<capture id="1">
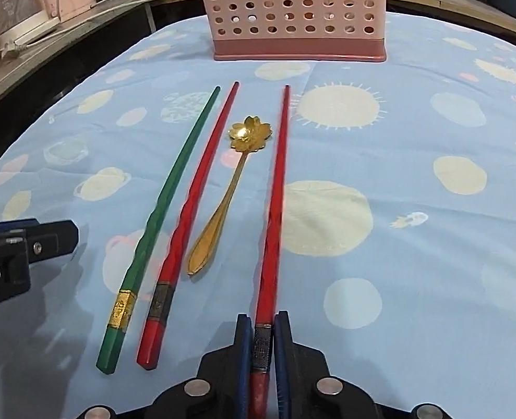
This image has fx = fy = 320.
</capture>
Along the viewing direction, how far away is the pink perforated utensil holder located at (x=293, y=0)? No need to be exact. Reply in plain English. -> From the viewpoint of this photo, the pink perforated utensil holder located at (x=293, y=0) is 259mm away.
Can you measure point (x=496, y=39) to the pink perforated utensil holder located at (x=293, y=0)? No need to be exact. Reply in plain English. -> A straight line from point (x=496, y=39) to the pink perforated utensil holder located at (x=293, y=0) would be 399mm long.
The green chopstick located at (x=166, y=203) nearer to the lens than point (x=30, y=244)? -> no
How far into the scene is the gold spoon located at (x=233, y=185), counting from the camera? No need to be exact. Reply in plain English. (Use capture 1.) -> The gold spoon located at (x=233, y=185) is at a depth of 184mm.
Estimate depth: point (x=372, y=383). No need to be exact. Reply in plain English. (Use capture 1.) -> Point (x=372, y=383) lies at roughly 102mm from the camera.
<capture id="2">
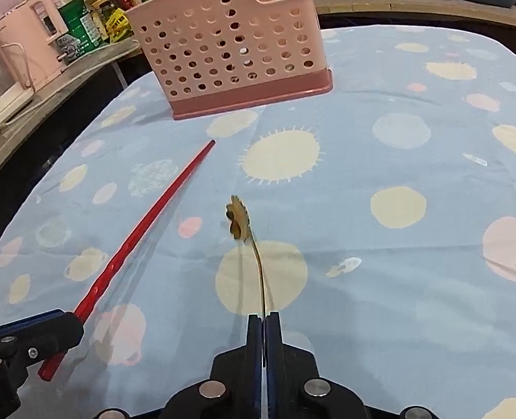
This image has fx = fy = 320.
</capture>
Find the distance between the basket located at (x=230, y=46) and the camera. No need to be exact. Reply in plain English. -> The distance from the camera to the basket located at (x=230, y=46) is 287mm.
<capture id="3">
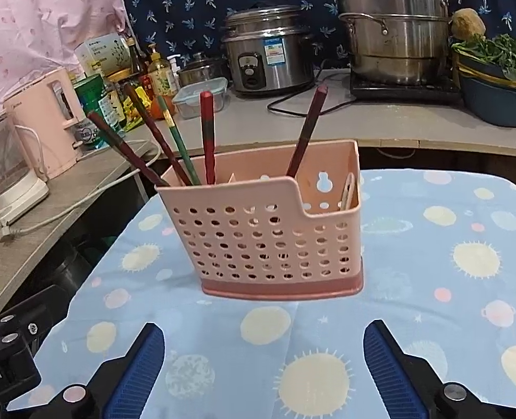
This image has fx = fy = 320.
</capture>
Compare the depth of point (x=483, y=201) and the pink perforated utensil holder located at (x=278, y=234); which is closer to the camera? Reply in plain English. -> Of point (x=483, y=201) and the pink perforated utensil holder located at (x=278, y=234), nearest the camera position is the pink perforated utensil holder located at (x=278, y=234).
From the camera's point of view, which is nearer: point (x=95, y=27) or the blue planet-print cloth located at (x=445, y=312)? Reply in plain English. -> In the comparison between point (x=95, y=27) and the blue planet-print cloth located at (x=445, y=312), the closer to the camera is the blue planet-print cloth located at (x=445, y=312).
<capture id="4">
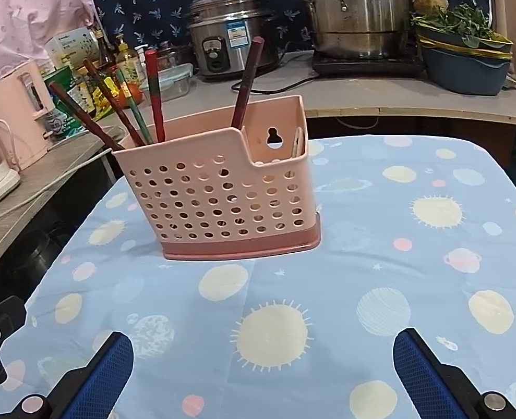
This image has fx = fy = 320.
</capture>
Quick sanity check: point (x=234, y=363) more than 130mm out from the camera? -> yes
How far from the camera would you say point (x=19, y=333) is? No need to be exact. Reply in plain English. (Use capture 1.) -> The picture puts point (x=19, y=333) at a depth of 134mm.
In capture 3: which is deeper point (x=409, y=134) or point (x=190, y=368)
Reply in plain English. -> Of point (x=409, y=134) and point (x=190, y=368), the one with the larger depth is point (x=409, y=134).
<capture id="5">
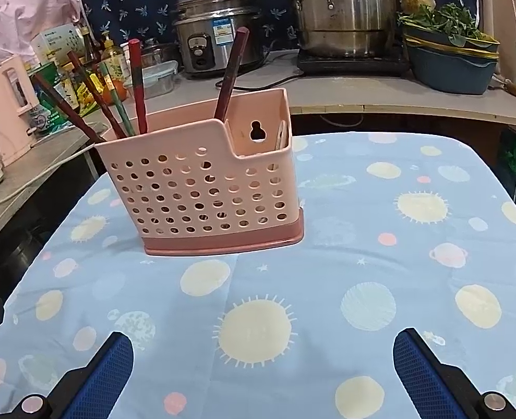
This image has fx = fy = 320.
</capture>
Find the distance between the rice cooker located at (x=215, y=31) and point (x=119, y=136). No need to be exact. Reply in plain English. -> Between the rice cooker located at (x=215, y=31) and point (x=119, y=136), the distance is 605mm.
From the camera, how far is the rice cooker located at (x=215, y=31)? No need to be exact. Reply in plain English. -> The camera sees the rice cooker located at (x=215, y=31) at a depth of 773mm.
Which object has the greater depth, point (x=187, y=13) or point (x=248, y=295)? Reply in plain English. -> Between point (x=187, y=13) and point (x=248, y=295), the more distant from the lens is point (x=187, y=13).
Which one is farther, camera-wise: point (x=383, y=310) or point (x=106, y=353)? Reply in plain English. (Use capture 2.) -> As for point (x=383, y=310) and point (x=106, y=353), the farther away is point (x=106, y=353).
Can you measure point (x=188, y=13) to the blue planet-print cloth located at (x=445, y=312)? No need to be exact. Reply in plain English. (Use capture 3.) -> The distance separating point (x=188, y=13) and the blue planet-print cloth located at (x=445, y=312) is roughly 1229mm.
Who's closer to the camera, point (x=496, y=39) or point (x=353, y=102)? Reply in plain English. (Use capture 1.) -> Between point (x=496, y=39) and point (x=353, y=102), the lens is nearest to point (x=353, y=102).
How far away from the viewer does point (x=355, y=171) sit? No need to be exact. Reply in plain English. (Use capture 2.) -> The picture puts point (x=355, y=171) at a depth of 216mm.
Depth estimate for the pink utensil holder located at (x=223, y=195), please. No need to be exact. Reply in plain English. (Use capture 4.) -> The pink utensil holder located at (x=223, y=195) has a depth from the camera of 303mm.
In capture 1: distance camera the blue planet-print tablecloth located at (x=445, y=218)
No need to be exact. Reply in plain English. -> From the lens, the blue planet-print tablecloth located at (x=445, y=218) is about 146mm away.
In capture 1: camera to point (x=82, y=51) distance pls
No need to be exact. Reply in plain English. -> Relative to the camera, point (x=82, y=51) sits at a depth of 555mm.
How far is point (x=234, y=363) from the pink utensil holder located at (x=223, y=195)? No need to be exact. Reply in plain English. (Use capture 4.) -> Going straight from point (x=234, y=363) to the pink utensil holder located at (x=223, y=195) covers 151mm.
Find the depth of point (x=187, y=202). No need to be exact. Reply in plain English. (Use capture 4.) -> The camera is separated from point (x=187, y=202) by 314mm.
